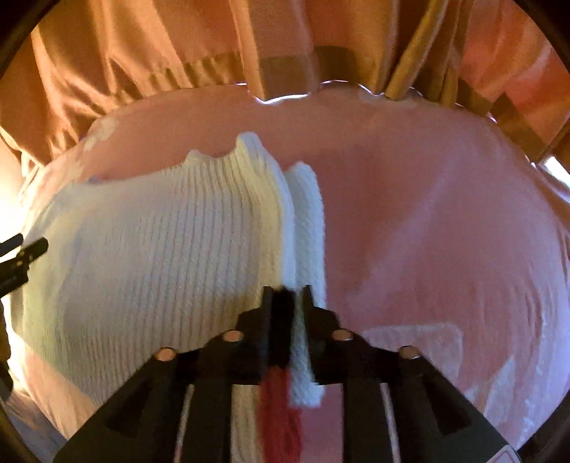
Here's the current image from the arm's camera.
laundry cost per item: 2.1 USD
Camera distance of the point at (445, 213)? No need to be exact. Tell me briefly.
19 centimeters or so.
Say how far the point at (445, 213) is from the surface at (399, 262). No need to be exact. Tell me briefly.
Approximately 10 centimeters.
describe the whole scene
A black gripper reaches in from the bottom of the frame over a pale striped cloth. The cloth lies on a pinkish surface with some lighter patches. Shiny orange-brown fabric hangs in folds along the top.
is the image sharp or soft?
soft, a bit blurry
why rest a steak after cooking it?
Resting helps the meat hold on to its juices when you cut it.
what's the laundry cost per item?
2.1 USD
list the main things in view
striped cloth, pink surface, shiny orange-brown fabric, black gripper
